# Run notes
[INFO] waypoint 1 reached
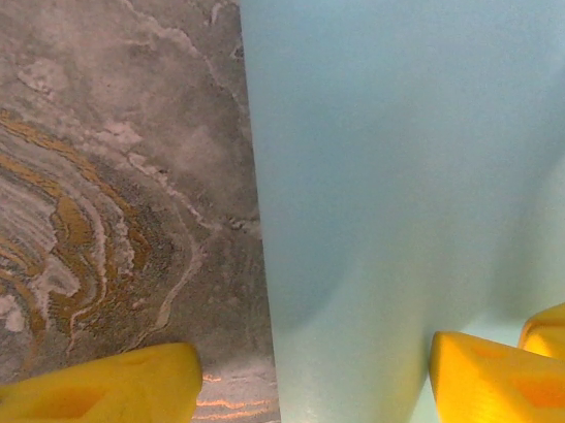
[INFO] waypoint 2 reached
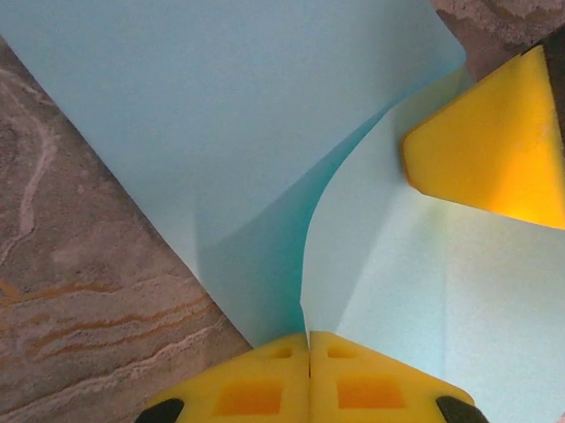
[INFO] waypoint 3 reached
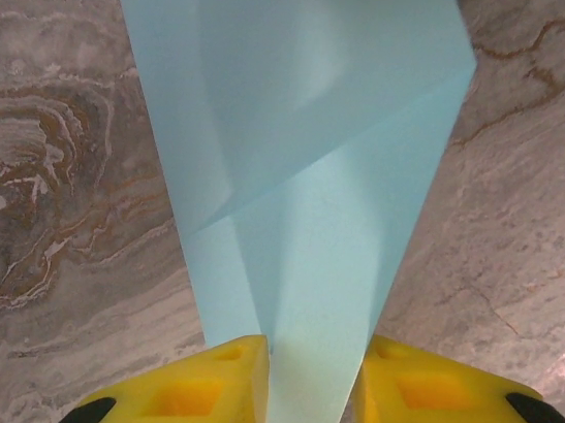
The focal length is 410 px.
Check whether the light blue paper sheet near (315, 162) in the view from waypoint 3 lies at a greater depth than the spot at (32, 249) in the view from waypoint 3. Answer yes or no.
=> No.
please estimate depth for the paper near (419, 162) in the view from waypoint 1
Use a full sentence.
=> The paper near (419, 162) in the view from waypoint 1 has a depth from the camera of 0.087 m.
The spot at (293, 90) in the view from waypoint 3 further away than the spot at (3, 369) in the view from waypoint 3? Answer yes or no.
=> No.
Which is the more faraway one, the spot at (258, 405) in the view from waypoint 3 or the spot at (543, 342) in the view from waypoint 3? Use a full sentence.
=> Of the spot at (258, 405) in the view from waypoint 3 and the spot at (543, 342) in the view from waypoint 3, the camera is farther from the spot at (543, 342) in the view from waypoint 3.
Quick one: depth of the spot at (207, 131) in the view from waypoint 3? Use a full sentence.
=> The estimated depth of the spot at (207, 131) in the view from waypoint 3 from the camera is 0.118 m.
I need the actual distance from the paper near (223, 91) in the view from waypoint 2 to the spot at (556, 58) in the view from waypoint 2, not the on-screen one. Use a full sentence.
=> Going straight from the paper near (223, 91) in the view from waypoint 2 to the spot at (556, 58) in the view from waypoint 2 covers 0.065 m.
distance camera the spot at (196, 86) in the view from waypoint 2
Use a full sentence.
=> From where the picture was taken, the spot at (196, 86) in the view from waypoint 2 is about 0.088 m away.
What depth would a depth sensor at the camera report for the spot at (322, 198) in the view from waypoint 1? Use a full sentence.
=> The distance from the camera to the spot at (322, 198) in the view from waypoint 1 comes out to 0.085 m.
